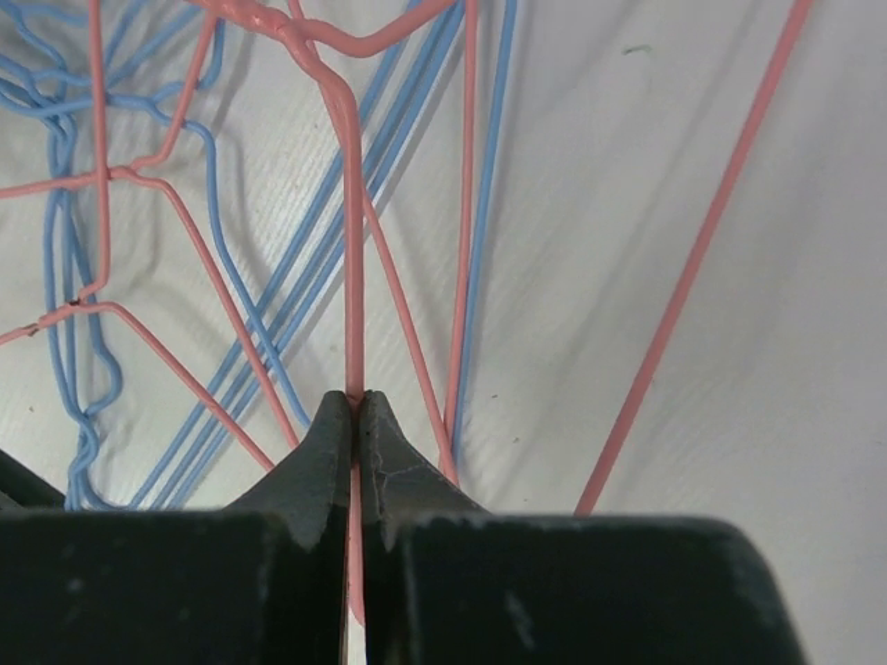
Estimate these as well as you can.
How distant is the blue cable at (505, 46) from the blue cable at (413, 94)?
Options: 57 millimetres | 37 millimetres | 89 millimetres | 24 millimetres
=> 37 millimetres
